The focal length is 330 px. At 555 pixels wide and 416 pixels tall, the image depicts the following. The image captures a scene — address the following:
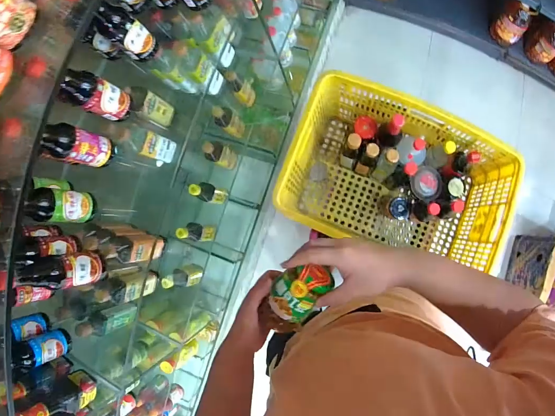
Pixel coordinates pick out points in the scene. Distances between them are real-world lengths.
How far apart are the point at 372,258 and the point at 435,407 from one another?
0.214 metres

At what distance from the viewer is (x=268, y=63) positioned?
1.044m

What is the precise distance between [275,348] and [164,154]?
23.03 inches

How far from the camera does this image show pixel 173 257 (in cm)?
132.0

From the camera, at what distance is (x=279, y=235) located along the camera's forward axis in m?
1.614

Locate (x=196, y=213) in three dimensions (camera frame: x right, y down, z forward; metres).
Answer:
(-0.362, 0.025, 1.435)

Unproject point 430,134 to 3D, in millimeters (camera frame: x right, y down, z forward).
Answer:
(462, -223, 890)

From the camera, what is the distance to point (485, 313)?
32.4 centimetres

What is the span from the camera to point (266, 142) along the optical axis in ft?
4.412

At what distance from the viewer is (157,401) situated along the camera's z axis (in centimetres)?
108.8

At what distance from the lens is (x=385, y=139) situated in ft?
2.808

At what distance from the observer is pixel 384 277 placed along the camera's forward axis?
39.1 cm

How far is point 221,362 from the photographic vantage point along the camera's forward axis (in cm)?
46.8

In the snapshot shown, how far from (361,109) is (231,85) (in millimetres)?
396

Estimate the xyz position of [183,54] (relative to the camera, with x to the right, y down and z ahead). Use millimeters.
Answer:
(-216, -365, 683)
